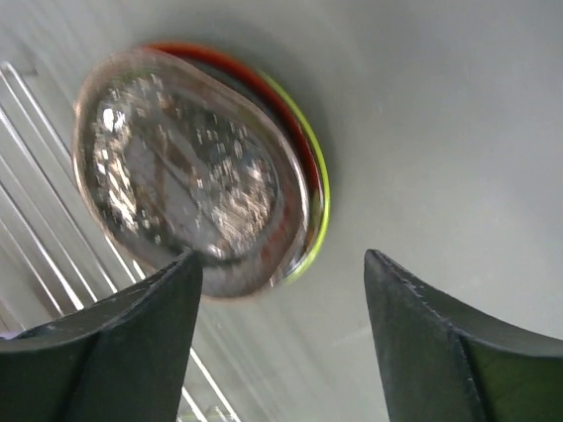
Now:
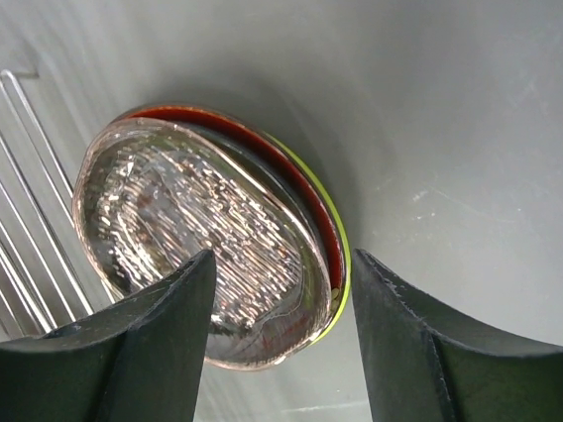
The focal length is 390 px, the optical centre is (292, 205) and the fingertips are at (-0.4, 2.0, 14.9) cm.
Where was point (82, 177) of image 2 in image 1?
[76, 133]
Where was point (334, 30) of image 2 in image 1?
out of view
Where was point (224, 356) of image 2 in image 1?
[226, 286]
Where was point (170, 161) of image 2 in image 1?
[155, 98]
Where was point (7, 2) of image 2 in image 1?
[1, 11]
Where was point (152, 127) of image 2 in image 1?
[132, 64]
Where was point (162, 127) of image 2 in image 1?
[141, 61]
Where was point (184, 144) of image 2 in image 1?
[164, 76]
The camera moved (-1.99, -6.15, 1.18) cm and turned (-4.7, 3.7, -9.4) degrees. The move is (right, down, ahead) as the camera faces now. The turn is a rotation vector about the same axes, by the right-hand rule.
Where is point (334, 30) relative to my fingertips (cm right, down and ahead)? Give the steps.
Match in image 1: out of view, so can't triangulate
Estimated depth ~ 16.5 cm
Right of the camera = (x - centre x) * depth / focal length = (334 - 292) * 16.5 / 390 = 1.8 cm
Down from the camera = (y - centre y) * depth / focal length = (30 - 205) * 16.5 / 390 = -7.4 cm
Offset = (right, down, depth) - fingertips = (1.8, -7.4, 16.5) - (-0.4, 2.0, 14.9) = (2.2, -9.4, 1.6) cm
Between the fingers? no
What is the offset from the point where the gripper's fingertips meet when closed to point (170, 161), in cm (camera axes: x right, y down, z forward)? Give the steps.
Match in image 1: (155, 98)
Lens distortion: small
With the camera's turn undone = (155, 98) rotated by (4.7, -3.7, 9.4) degrees = (145, 35)
Shift in y = 35 - 161 = -126 px
Pixels from centre = 35 - 205 = -170 px
Depth = (focal length * move down - pixels from centre * move ahead) / shift = (390 * (-6.15) - (-170) * 1.18) / (-126) = (-2398.5 - (-200.6)) / (-126) = -2197.9 / (-126) = 17.4 cm
Right of the camera = (x - centre x) * depth / focal length = (170 - 292) * 17.4 / 390 = -5.4 cm
Down from the camera = (y - centre y) * depth / focal length = (161 - 205) * 17.4 / 390 = -2.0 cm
Offset = (right, down, depth) - fingertips = (-5.4, -2.0, 17.4) - (-0.4, 2.0, 14.9) = (-5.0, -4.0, 2.5) cm
Between the fingers? no
